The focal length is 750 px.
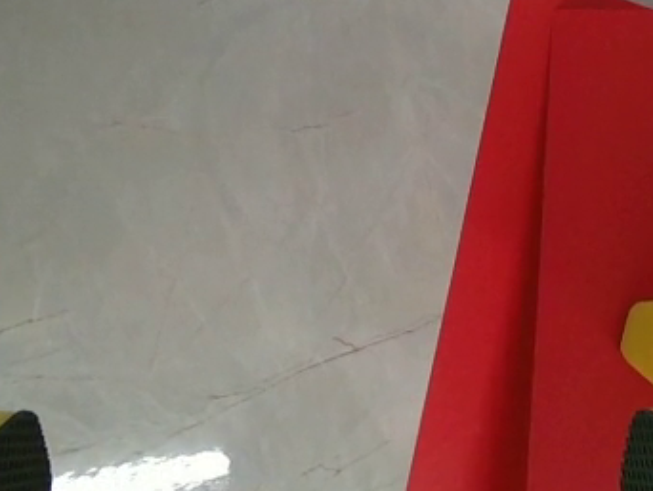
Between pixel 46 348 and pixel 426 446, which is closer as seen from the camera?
pixel 46 348

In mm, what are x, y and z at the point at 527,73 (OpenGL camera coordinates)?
(54, 46, -195)

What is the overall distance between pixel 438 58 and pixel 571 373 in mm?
93

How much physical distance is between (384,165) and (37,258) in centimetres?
7.9

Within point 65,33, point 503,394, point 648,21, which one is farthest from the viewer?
point 503,394

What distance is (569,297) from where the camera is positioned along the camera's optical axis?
0.20 m

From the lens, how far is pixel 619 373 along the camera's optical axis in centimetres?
20.4

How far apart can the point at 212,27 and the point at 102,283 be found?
0.168 ft

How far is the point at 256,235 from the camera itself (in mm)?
154

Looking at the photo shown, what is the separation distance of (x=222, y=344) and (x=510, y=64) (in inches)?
4.03

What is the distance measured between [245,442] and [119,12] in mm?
91

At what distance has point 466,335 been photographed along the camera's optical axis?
201mm

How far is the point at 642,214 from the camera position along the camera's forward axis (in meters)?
0.20

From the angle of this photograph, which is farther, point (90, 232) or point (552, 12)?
point (552, 12)

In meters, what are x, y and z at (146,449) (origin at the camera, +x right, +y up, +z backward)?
(-0.035, -0.039, -0.149)

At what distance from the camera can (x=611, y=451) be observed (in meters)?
0.21

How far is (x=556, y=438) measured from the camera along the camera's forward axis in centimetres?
20.8

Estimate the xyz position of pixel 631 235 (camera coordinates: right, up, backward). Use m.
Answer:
(0.081, 0.003, -0.200)

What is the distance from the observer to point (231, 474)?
0.16 meters

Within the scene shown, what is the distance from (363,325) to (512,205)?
0.06m

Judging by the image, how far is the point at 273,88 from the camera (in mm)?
149

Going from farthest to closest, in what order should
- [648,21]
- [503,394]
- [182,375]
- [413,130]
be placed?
1. [503,394]
2. [648,21]
3. [413,130]
4. [182,375]

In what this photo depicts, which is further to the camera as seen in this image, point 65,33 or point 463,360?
point 463,360
